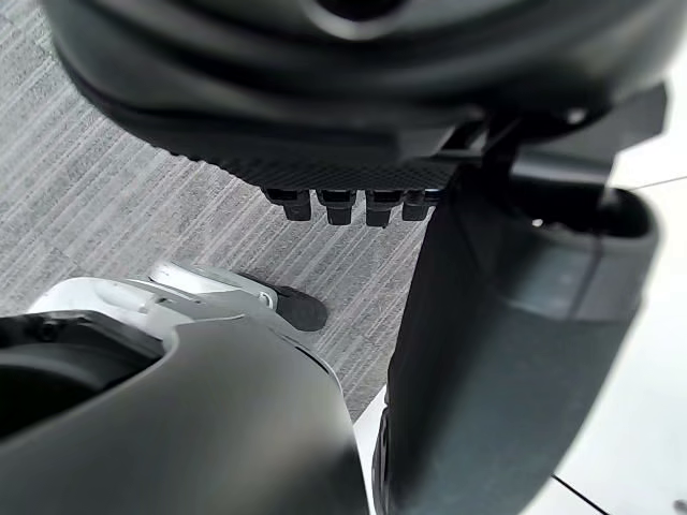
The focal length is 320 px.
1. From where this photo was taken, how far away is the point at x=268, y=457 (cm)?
The point at x=268, y=457 has a depth from the camera of 8.3 centimetres.
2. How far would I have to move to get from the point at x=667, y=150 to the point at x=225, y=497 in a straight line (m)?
In the real scene, the point at x=667, y=150 and the point at x=225, y=497 are separated by 0.586 metres, point to point.
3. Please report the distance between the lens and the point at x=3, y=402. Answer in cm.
The z-distance from the camera to the point at x=3, y=402 is 9.4 centimetres.
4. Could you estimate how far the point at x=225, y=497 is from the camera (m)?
The point at x=225, y=497 sits 0.069 metres from the camera.
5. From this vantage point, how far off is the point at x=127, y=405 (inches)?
The point at x=127, y=405 lies at roughly 2.8 inches from the camera.
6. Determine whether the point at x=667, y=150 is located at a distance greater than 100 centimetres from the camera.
No
